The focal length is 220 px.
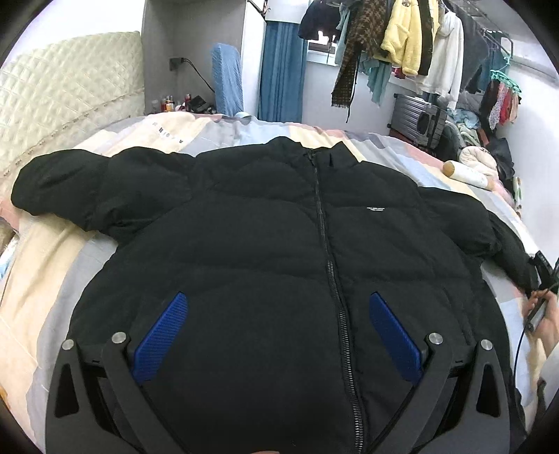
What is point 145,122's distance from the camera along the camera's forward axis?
0.493m

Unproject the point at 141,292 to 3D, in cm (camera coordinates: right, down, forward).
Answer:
(-13.8, 6.4, 18.0)

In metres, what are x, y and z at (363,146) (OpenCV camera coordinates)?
(0.288, -0.280, 0.639)

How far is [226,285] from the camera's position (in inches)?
7.67

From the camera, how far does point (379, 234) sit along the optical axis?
288mm

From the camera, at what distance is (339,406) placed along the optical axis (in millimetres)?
113

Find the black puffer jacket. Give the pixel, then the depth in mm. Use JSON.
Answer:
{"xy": [280, 244], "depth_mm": 250}

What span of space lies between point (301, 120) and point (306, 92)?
30.1 cm

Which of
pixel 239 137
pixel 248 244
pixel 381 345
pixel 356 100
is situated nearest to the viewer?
pixel 381 345

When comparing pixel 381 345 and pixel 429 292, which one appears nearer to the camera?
pixel 381 345

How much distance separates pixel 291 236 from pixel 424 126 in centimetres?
183.7

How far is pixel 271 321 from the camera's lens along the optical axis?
0.171 m

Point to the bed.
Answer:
(52, 279)

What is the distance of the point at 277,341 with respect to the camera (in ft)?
0.515

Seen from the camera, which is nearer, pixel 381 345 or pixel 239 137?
pixel 381 345

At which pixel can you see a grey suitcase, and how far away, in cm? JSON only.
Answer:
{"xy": [416, 115], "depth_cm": 137.9}

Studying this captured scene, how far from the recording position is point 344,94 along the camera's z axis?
3.610 feet

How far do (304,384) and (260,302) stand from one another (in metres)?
0.082

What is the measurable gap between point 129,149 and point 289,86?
1.828 metres

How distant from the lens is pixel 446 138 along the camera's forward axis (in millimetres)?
1310
